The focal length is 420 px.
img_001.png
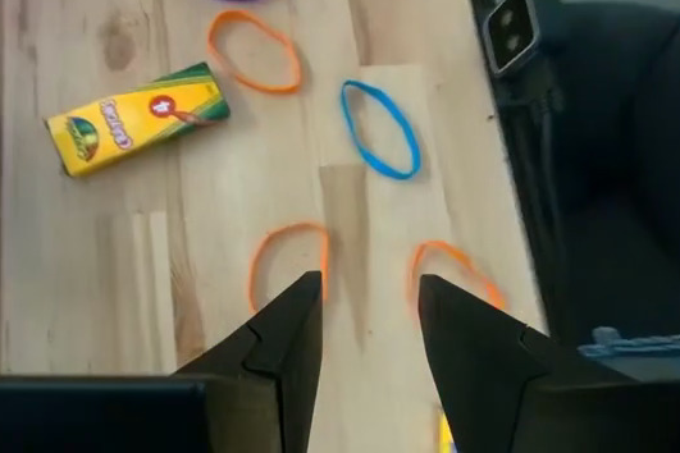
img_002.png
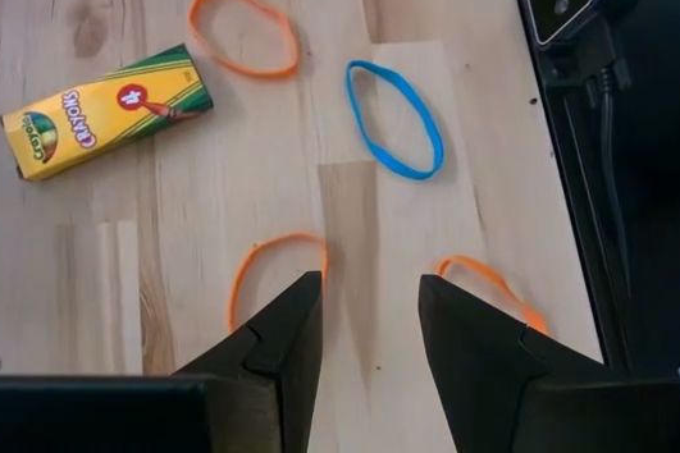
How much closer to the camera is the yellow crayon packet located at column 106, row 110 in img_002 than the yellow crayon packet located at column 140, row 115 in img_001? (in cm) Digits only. 3.6
